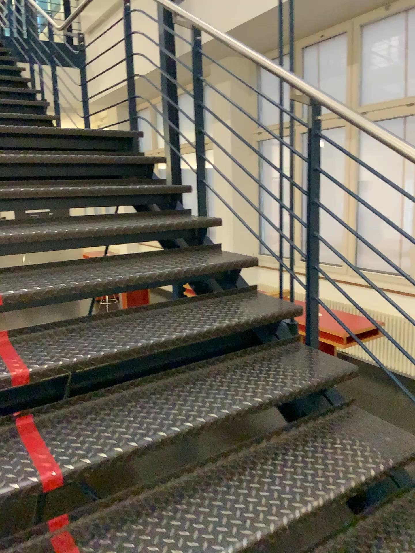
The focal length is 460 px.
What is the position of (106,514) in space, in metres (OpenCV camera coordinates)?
(-0.26, 0.64, 1.20)

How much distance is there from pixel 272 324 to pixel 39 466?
3.79 ft

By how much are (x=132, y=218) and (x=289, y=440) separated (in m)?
1.23

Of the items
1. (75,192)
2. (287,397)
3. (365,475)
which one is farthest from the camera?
(75,192)

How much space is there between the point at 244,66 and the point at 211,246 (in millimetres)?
876

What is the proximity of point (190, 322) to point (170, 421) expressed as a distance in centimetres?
45

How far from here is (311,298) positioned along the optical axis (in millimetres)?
1896

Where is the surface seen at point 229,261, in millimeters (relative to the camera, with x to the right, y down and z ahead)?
(103, -41, 2107)

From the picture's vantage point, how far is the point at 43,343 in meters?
1.52

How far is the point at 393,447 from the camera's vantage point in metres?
1.48

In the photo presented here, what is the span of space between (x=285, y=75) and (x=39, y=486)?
1580mm

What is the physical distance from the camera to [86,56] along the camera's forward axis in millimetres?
3898

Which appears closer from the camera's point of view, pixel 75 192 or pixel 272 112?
pixel 272 112

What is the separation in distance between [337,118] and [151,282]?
986 millimetres

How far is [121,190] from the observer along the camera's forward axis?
236 centimetres

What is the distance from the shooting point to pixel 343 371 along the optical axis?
175 cm

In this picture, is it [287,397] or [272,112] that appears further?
[272,112]

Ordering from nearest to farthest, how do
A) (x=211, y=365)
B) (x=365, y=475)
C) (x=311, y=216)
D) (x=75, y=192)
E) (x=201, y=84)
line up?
(x=365, y=475), (x=211, y=365), (x=311, y=216), (x=75, y=192), (x=201, y=84)

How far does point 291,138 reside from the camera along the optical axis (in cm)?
201

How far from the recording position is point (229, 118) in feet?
7.56

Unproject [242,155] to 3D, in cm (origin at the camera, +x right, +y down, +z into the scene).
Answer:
(17, -56, 225)

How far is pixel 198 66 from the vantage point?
2.48 m

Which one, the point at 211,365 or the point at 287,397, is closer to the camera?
the point at 287,397
